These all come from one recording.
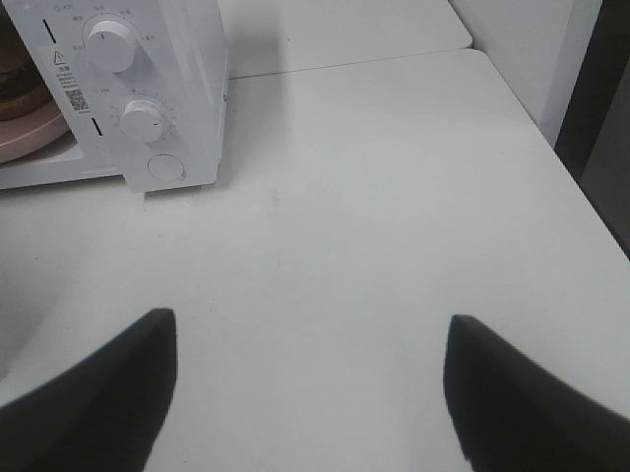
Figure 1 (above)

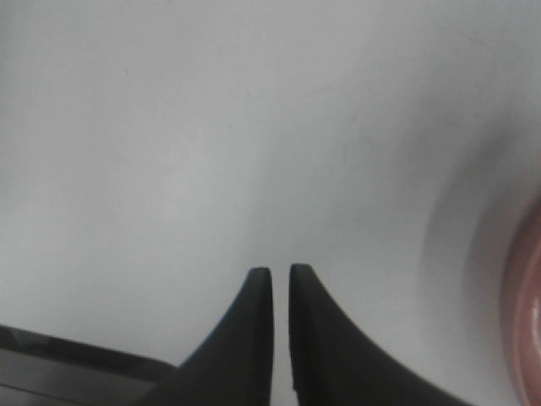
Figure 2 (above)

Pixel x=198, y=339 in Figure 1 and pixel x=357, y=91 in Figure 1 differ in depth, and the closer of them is pixel x=198, y=339 in Figure 1.
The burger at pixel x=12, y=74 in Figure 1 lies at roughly 55.2 cm from the camera.
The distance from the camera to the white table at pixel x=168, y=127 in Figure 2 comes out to 23.1 cm.
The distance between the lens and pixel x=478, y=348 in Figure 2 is 23.9 cm.
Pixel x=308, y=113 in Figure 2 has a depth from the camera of 22.6 cm.
